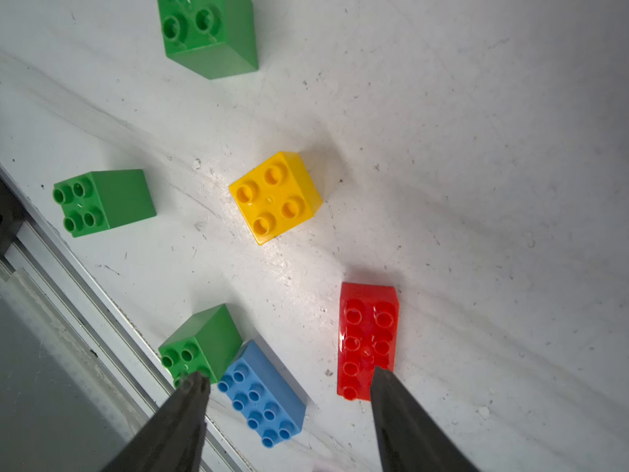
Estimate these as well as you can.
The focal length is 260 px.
How far away does the point at (294, 95) sit from the point where this was shot (centimetres)?
=> 14.6
How far away does the point at (2, 319) sit from the point where this was shot (centimetres)?
=> 23.0
How far away does the point at (595, 88) sit from the point where this was shot (centimetres)?
=> 12.9
How far away does the point at (322, 87) sit from the point where this was shot (centimetres)?
=> 14.3
